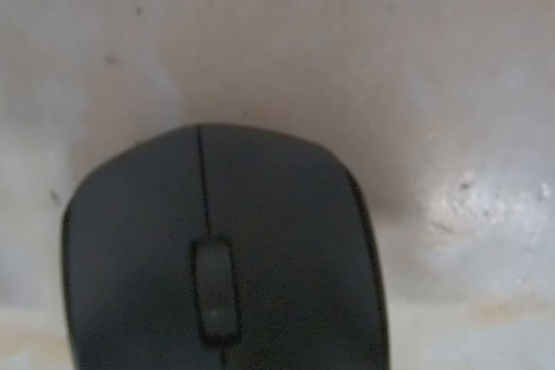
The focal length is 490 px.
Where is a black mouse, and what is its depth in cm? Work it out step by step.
Location: (220, 267)
Endpoints: (75, 362), (386, 318)
Apparent size = sqrt((386 - 75)^2 + (362 - 318)^2) = 314 px
Actual size ≈ 5.5 cm
Distance = focal length * actual size / apparent size = 490 * 5.5 / 314 = 8.6 cm
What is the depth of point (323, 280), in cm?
8.2
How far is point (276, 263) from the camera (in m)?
0.081
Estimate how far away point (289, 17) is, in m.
0.081
